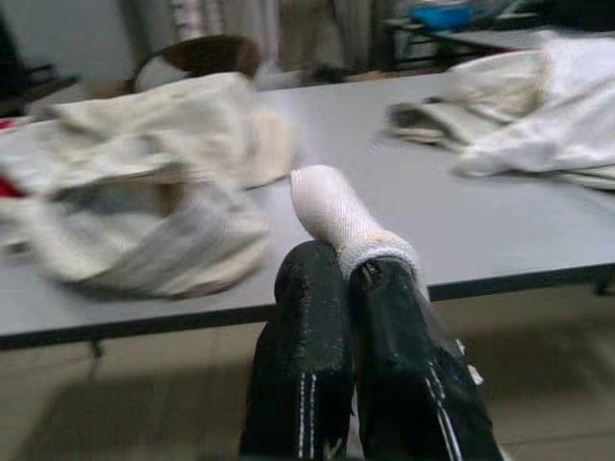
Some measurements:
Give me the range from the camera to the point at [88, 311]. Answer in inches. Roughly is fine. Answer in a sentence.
The point at [88, 311] sits 10 inches from the camera.
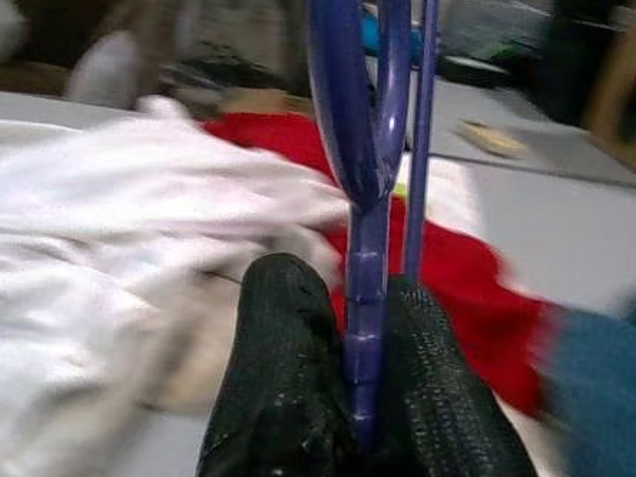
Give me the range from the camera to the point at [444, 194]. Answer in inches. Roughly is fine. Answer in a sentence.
The point at [444, 194] sits 26 inches from the camera.
